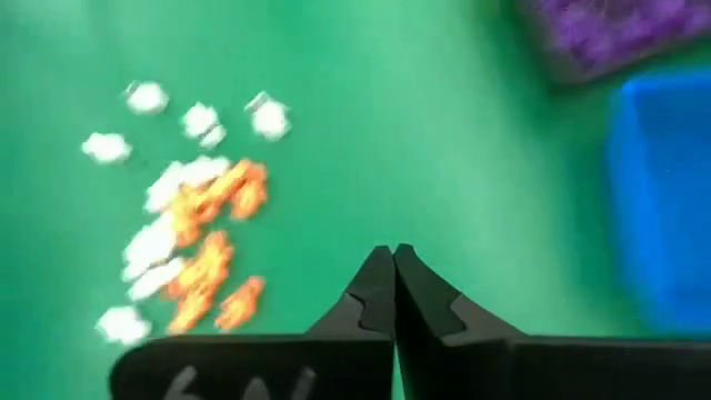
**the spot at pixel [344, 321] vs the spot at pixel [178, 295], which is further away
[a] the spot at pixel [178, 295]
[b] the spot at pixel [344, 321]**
[a]

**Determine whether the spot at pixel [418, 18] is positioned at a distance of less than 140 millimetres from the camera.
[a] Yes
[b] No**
[b]

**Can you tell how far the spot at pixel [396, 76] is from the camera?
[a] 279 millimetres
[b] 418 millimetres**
[a]

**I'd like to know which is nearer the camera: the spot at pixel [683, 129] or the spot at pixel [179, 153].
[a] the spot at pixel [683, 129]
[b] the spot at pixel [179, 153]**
[a]

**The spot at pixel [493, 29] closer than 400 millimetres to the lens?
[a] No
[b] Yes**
[b]

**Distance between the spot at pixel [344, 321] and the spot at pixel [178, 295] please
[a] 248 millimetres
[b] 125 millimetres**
[a]

